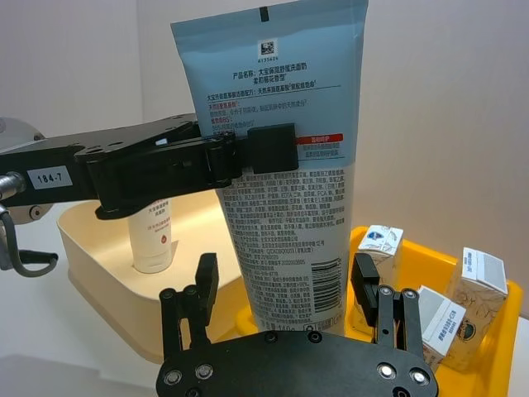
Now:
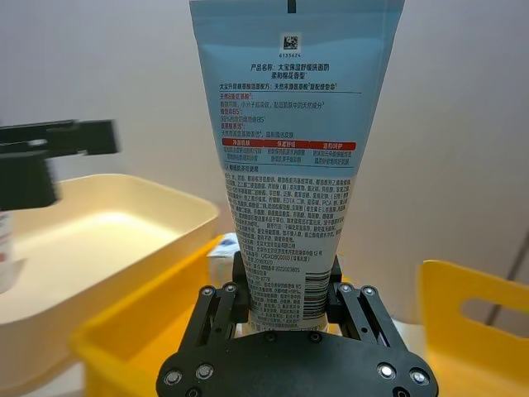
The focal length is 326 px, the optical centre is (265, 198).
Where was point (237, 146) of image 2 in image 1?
moved
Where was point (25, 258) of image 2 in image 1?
[177, 240]
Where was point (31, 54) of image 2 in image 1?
[173, 58]
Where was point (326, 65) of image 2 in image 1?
moved
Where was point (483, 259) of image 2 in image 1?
out of view
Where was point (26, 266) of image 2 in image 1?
[177, 247]
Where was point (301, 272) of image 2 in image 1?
moved
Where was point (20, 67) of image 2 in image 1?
[163, 71]
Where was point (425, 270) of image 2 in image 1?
out of view
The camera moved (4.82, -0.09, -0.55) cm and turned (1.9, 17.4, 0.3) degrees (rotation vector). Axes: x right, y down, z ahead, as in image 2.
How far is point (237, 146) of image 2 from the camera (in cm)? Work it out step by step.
Match in image 1: it moved, so can't triangulate
Estimated depth ≈ 11.4 cm
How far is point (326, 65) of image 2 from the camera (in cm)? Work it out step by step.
Match in image 1: it moved, so can't triangulate
Estimated depth ≈ 9.3 cm
